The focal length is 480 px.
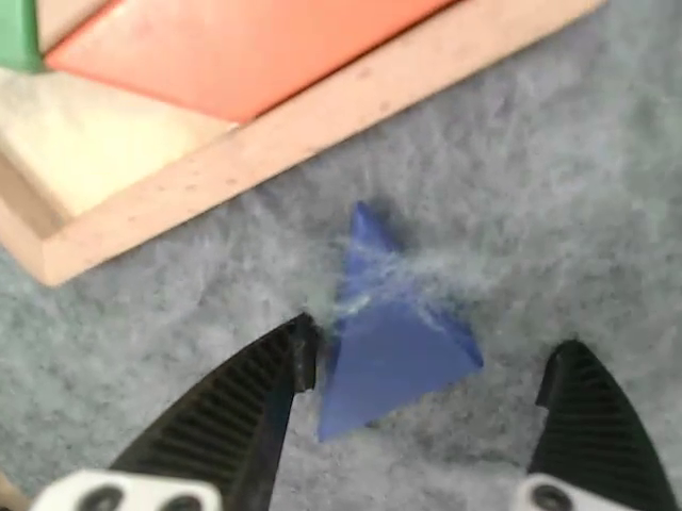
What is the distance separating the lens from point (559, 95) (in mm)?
83

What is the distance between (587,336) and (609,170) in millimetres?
39

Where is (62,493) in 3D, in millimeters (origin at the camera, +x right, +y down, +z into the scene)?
(-43, 35, 70)

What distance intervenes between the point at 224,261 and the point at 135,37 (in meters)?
0.05

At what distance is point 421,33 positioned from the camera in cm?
7.4

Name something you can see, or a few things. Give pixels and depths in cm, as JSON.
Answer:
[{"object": "loose blue triangle", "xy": [393, 341], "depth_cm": 11.1}]

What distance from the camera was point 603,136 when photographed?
86 millimetres

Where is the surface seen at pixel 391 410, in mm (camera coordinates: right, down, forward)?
(10, 39, 121)

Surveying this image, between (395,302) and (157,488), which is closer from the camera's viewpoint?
(157,488)

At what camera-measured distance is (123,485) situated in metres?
0.07

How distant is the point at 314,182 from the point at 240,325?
0.04 meters

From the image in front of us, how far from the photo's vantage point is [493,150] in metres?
0.09

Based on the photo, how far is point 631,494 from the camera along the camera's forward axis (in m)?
0.07

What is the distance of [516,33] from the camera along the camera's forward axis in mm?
72

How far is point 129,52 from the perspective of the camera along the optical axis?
79mm

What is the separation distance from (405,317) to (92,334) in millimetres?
83

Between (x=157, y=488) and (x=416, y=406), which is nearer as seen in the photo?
(x=157, y=488)

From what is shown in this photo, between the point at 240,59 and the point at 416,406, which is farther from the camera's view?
the point at 416,406
